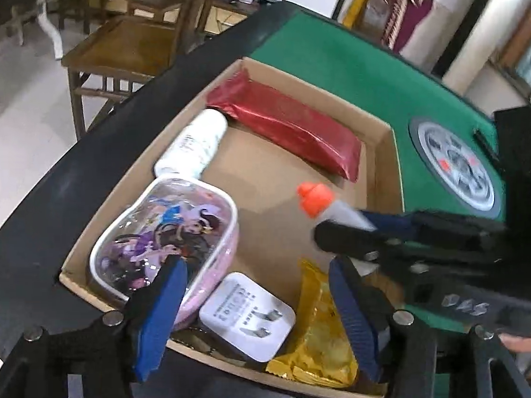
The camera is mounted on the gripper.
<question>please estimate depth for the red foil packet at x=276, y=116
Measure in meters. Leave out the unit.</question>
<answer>0.282</answer>
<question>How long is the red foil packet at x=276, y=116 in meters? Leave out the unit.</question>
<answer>0.166</answer>
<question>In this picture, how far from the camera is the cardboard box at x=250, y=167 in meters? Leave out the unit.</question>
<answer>0.265</answer>
